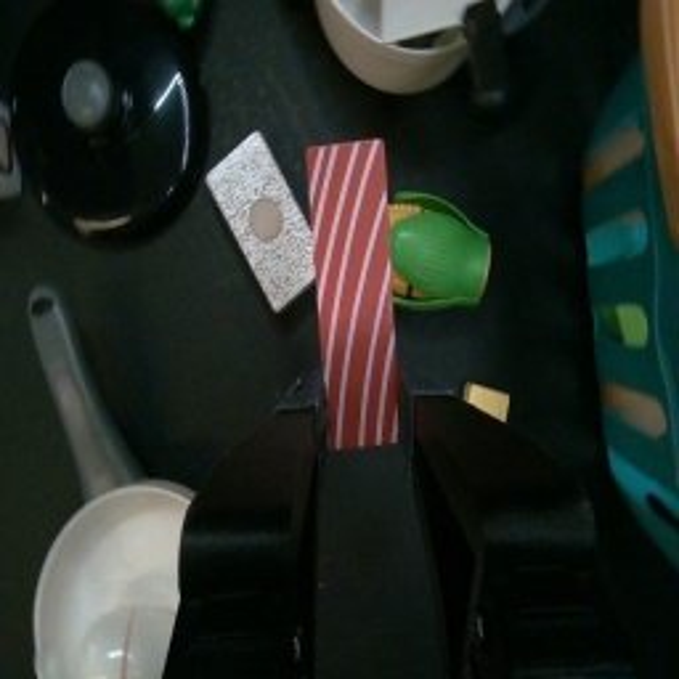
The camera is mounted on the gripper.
Operator: Estimate the true distance between the spot at pixel (160,88) and the rice located at (261,216).
A. 29.5 cm B. 15.0 cm C. 7.6 cm D. 3.9 cm
Robot: C. 7.6 cm
Operator: If I drew a straight line from the spot at pixel (263,592) to the green vegetable located at (441,258), how long would it be?
A. 28.1 cm B. 74.9 cm C. 45.9 cm D. 17.2 cm
Robot: D. 17.2 cm
Operator: depth from camera for the rice located at (261,216)
A. 47.2 cm B. 22.8 cm
Robot: B. 22.8 cm
Operator: Guess how far the green vegetable located at (441,258) is from the lens.
A. 11.5 cm B. 21.7 cm
Robot: B. 21.7 cm
